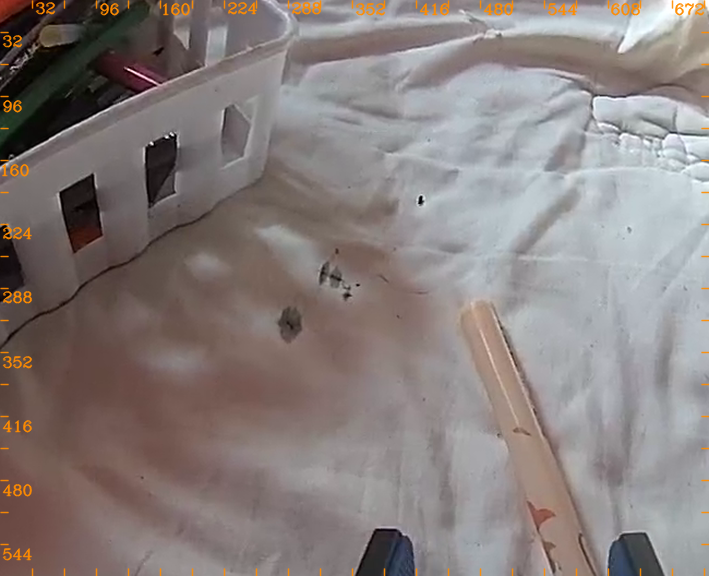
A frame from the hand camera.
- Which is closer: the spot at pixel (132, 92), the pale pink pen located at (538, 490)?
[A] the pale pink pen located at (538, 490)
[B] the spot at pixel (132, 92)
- A
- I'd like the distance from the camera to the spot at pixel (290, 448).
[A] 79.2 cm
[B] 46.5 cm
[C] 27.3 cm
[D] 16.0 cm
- D
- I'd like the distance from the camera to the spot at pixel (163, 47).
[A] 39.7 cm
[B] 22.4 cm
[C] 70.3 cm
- B
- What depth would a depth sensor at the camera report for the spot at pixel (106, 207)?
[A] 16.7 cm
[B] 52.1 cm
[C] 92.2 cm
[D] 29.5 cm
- A
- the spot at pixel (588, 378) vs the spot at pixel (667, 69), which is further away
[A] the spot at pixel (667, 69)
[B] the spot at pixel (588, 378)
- A
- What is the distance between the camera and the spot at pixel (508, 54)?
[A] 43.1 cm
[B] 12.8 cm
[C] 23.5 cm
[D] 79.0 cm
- C
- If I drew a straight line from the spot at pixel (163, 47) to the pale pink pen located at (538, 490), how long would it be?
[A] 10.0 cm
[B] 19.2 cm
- B
